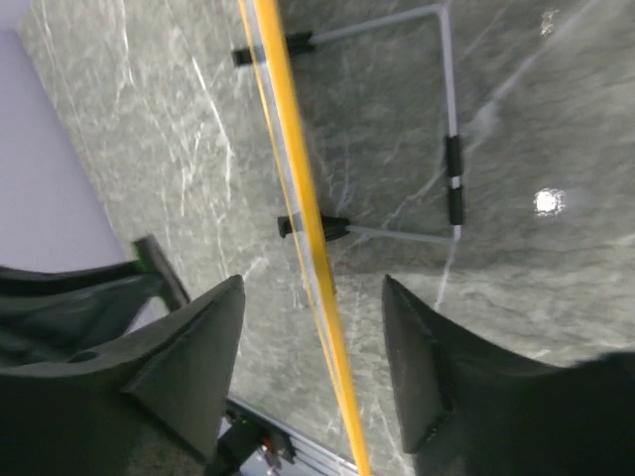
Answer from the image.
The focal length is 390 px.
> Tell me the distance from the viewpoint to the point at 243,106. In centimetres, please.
It's 36.6 centimetres away.
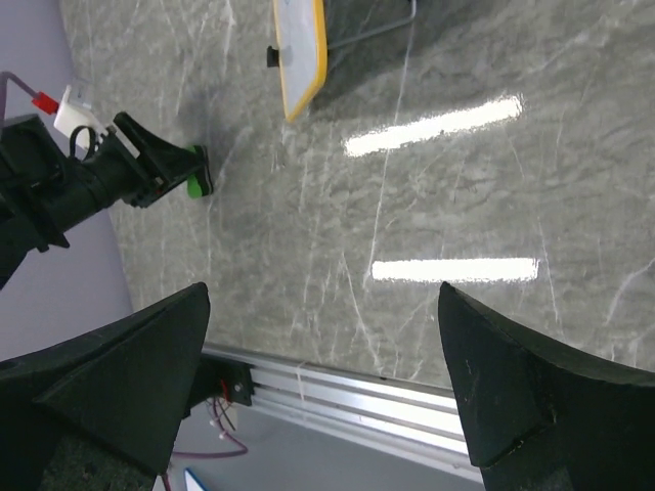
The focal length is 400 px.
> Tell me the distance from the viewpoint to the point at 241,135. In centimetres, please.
It's 52.1 centimetres away.
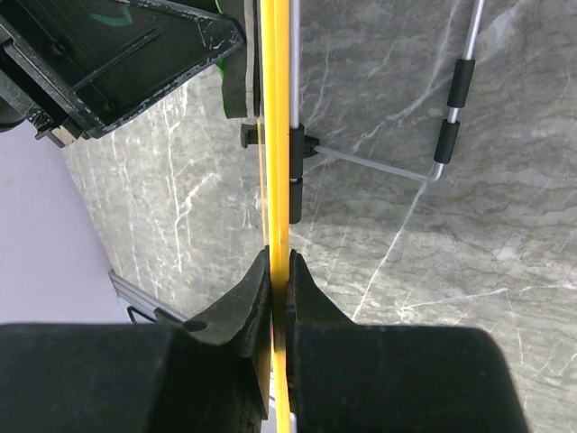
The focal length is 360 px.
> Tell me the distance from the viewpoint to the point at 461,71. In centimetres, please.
It's 20.1 centimetres away.
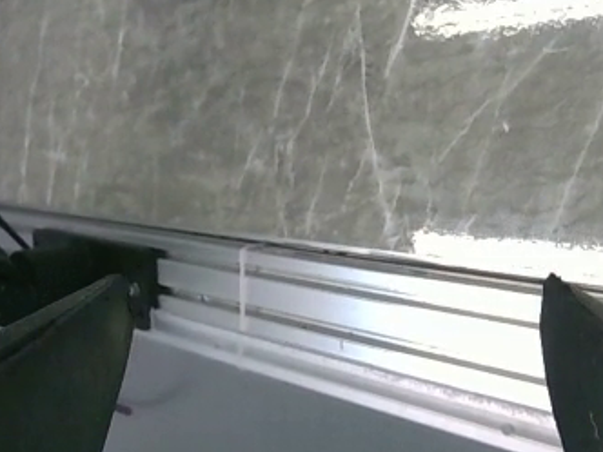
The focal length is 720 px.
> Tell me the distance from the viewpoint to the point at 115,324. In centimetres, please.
It's 14.3 centimetres away.
